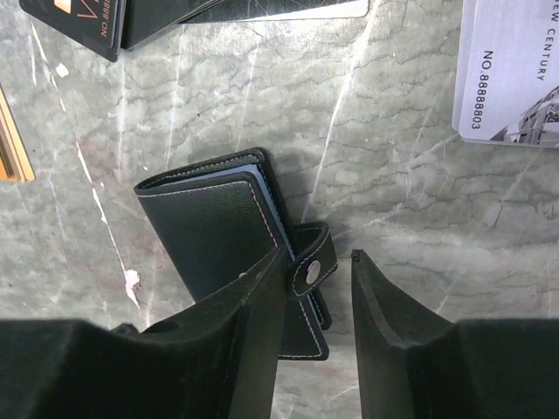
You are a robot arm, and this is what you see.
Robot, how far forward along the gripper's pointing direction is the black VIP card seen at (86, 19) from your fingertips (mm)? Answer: 81 millimeters
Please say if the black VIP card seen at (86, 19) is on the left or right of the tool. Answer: left
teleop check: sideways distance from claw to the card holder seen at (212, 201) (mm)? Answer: 44 millimeters left
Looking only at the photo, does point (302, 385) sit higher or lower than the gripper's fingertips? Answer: lower
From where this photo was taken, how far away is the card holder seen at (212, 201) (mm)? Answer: 159 millimeters
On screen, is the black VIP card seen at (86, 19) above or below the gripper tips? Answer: above
